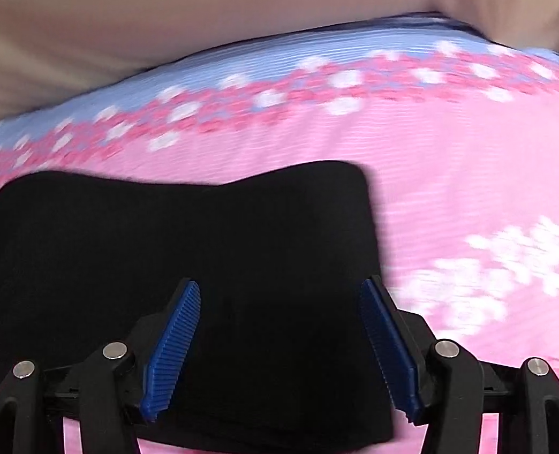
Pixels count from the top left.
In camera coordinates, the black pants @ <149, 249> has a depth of 8.8 in.
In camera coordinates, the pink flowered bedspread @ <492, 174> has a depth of 9.1 in.
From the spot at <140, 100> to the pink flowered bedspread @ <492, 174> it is 17.1 in.
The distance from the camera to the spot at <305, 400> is 6.0 in.
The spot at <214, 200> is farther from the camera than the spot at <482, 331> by 3.2 in.
